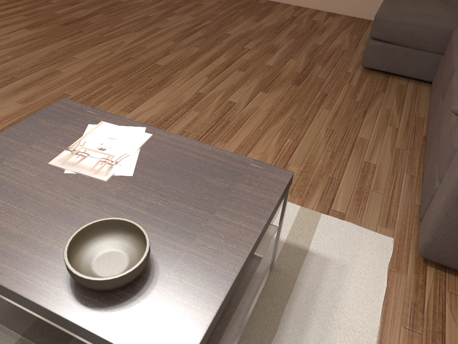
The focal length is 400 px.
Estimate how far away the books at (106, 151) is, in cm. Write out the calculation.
Edge pixels: (49, 162), (133, 173)
Physical size ≈ 32.5 cm
Size in the image = √((133 - 49)² + (173 - 162)²) = 85 px
Depth = focal length × physical size / size in the image = 400 × 32.5 / 85 = 152.9 cm
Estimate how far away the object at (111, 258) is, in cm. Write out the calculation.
Edge pixels: (63, 253), (150, 253)
Physical size ≈ 23.3 cm
Size in the image = 150 - 63 = 87 px
Depth = focal length × physical size / size in the image = 400 × 23.3 / 87 = 107.1 cm
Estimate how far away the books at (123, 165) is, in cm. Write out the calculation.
Edge pixels: (64, 170), (133, 174)
Physical size ≈ 26.6 cm
Size in the image = √((133 - 64)² + (174 - 170)²) = 69 px
Depth = focal length × physical size / size in the image = 400 × 26.6 / 69 = 154.2 cm
